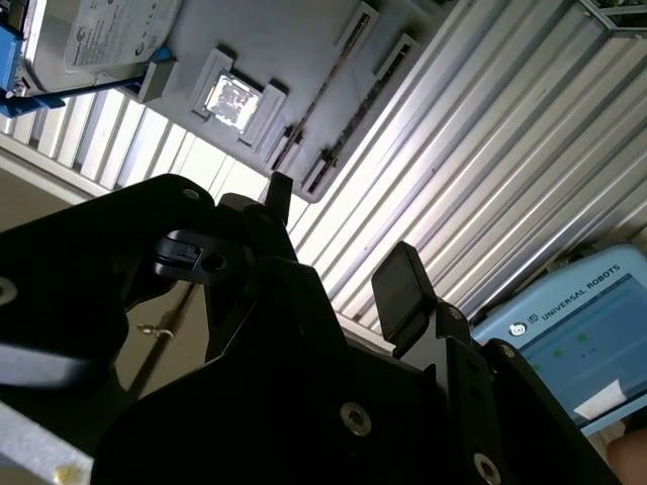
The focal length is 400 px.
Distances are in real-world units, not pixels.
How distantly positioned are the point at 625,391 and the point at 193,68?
0.543m

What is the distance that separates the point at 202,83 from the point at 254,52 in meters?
0.047

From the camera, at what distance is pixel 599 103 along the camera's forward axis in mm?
322

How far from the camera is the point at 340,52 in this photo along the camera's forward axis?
1.005 ft

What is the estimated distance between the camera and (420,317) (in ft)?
0.399

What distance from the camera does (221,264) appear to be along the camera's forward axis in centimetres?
10.3

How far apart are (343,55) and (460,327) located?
0.846 ft

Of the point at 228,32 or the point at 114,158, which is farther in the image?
the point at 114,158

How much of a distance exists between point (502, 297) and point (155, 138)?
376 mm

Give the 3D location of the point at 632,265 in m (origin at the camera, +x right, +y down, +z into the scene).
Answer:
(0.276, 0.021, 0.352)

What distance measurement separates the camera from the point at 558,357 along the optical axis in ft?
1.348

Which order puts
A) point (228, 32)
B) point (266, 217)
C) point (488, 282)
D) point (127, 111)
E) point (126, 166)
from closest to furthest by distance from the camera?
point (266, 217)
point (228, 32)
point (127, 111)
point (126, 166)
point (488, 282)

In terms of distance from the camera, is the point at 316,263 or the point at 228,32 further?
the point at 316,263

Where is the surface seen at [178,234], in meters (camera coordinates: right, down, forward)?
(-0.033, -0.002, 0.093)

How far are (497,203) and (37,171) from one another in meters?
0.433

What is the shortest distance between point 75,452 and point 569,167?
39.9 centimetres

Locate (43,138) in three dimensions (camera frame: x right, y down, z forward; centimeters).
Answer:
(-25.1, -9.3, 35.7)

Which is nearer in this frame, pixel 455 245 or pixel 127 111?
pixel 127 111

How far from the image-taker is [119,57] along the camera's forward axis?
251 millimetres

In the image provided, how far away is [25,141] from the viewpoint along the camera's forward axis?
35.9 cm

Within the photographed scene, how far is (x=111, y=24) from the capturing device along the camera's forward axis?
0.738ft

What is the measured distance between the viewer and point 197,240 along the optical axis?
0.096m

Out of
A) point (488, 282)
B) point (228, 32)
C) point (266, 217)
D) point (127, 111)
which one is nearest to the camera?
point (266, 217)
